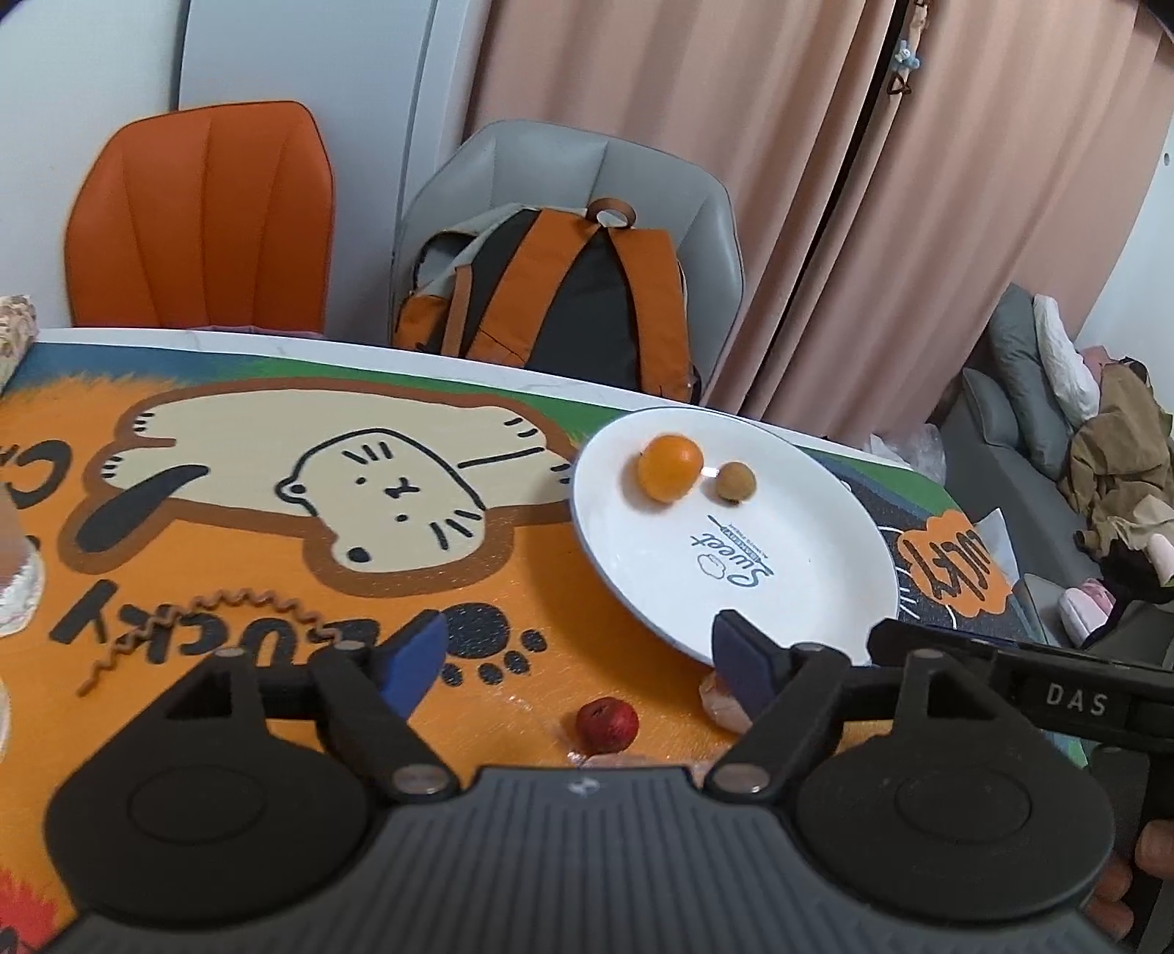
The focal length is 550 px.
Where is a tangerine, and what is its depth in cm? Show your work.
Location: (670, 465)
Edges: (648, 495), (688, 439)
Apparent size = √((688 − 648)² + (495 − 439)²) = 69 px
True size ≈ 4.1 cm
Distance from the camera = focal length × true size / apparent size = 550 × 4.1 / 69 = 32.7 cm
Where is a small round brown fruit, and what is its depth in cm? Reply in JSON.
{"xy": [605, 723], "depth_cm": 20.9}
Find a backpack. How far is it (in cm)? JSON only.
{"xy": [540, 289], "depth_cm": 61.1}
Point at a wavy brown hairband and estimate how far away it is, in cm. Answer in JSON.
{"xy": [226, 597], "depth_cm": 21.8}
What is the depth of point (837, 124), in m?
1.08
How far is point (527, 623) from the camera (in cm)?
26.1
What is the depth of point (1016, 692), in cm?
11.6
